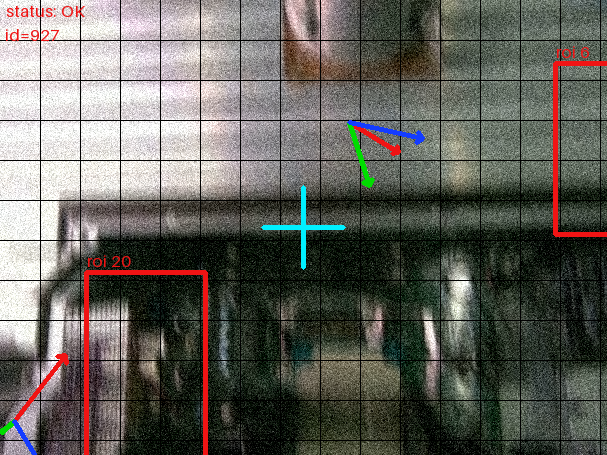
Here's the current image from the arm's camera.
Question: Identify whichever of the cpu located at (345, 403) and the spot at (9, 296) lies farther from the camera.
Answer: the spot at (9, 296)

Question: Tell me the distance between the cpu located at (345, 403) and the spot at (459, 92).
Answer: ~33.8 cm

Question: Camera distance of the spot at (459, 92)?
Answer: ~36.8 cm

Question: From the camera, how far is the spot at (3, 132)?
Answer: ~40.4 cm

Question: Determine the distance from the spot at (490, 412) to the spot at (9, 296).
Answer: ~36.4 cm

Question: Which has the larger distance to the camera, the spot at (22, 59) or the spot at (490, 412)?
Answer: the spot at (22, 59)

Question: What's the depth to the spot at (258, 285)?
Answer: ~33.9 cm

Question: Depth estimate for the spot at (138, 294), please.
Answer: ~31.9 cm

